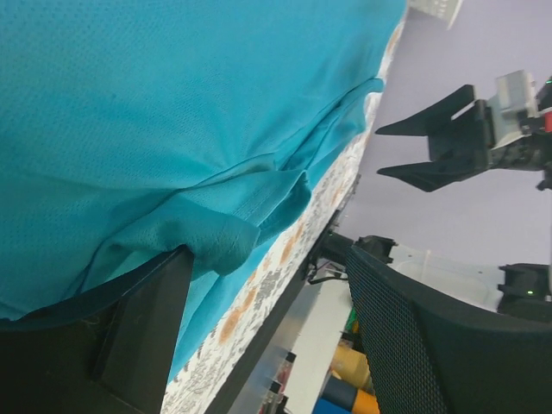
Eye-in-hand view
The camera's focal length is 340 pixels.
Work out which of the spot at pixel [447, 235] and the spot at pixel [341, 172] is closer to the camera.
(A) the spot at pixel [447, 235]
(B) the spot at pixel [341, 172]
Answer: B
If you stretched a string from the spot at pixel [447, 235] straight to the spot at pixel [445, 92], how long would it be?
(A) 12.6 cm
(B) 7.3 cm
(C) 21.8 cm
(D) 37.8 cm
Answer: D
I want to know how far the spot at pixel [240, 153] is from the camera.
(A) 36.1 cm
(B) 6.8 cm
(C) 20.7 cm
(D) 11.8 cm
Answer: C
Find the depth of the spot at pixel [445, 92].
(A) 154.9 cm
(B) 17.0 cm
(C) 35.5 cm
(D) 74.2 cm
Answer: D
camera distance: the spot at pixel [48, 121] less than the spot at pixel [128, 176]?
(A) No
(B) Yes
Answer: B
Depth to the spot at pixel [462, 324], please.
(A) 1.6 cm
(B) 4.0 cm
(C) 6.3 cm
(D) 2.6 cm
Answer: C
